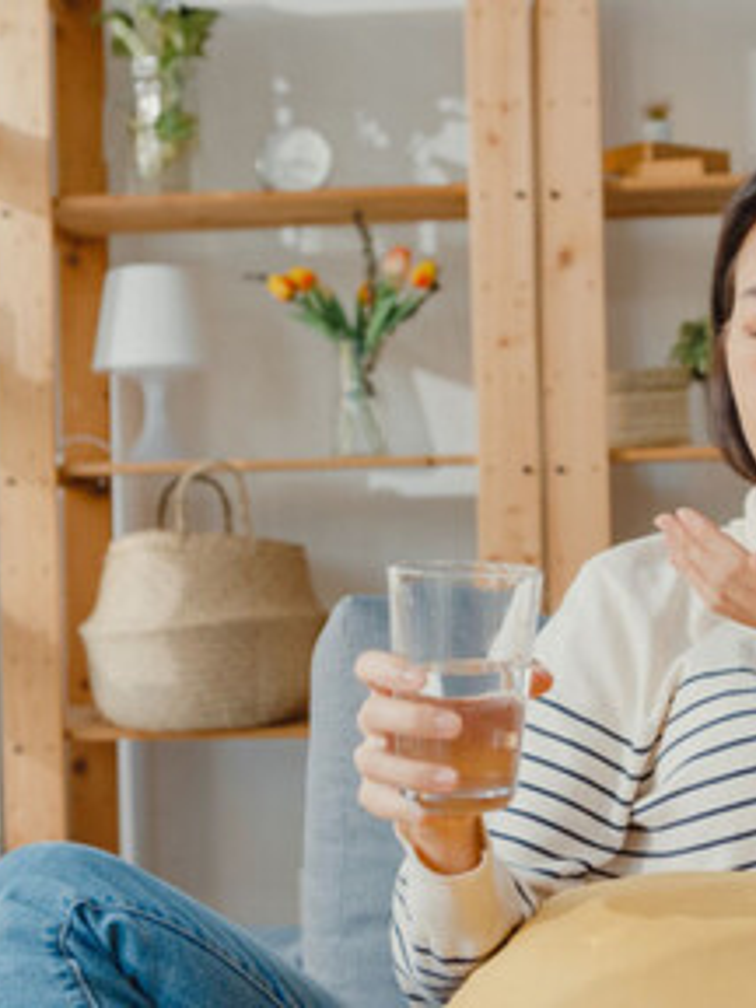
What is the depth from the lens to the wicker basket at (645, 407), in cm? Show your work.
Edge pixels: (608, 407), (690, 407)
Actual size parallel to the image plane: about 16.2 cm
Size in pixels = 690 - 608 = 82 px
Focal length: about 1620 px
Depth = focal length * actual size / size in pixels = 1620 * 16.2 / 82 = 320.0 cm
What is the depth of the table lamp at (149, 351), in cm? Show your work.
Edge pixels: (149, 263), (149, 462)
Actual size parallel to the image plane: about 40.0 cm
Size in pixels = 462 - 263 = 199 px
Depth = focal length * actual size / size in pixels = 1620 * 40.0 / 199 = 325.6 cm
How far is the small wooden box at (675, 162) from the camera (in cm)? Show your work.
Edge pixels: (602, 160), (730, 158)
Actual size parallel to the image plane: about 25.3 cm
Size in pixels = sqrt((730 - 602)^2 + (160 - 158)^2) = 128 px
Depth = focal length * actual size / size in pixels = 1620 * 25.3 / 128 = 320.2 cm
